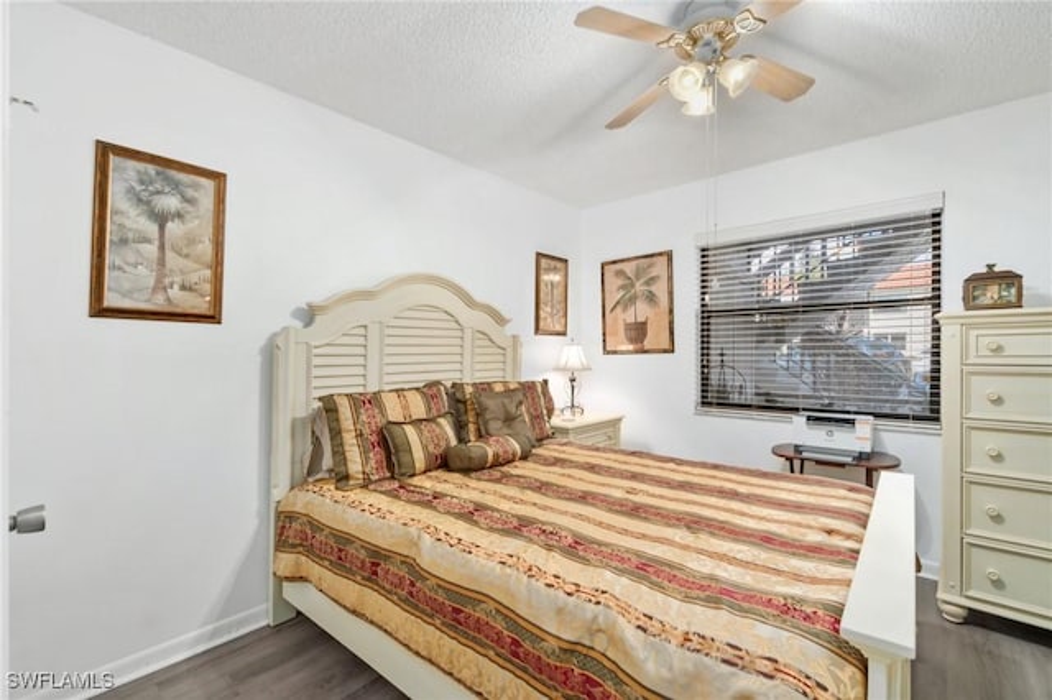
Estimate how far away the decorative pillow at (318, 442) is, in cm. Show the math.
Edge pixels: (320, 405), (314, 479)
True span ≈ 36.8 cm
Span in pixels = √((320 - 314)² + (479 - 405)²) = 74 px
Focal length ≈ 480 px
Depth = focal length × true span / span in pixels = 480 × 36.8 / 74 = 238.7 cm
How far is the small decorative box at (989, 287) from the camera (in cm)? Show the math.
Edge pixels: (962, 287), (1023, 287)
True span ≈ 28.6 cm
Span in pixels = 1023 - 962 = 61 px
Depth = focal length × true span / span in pixels = 480 × 28.6 / 61 = 225.0 cm
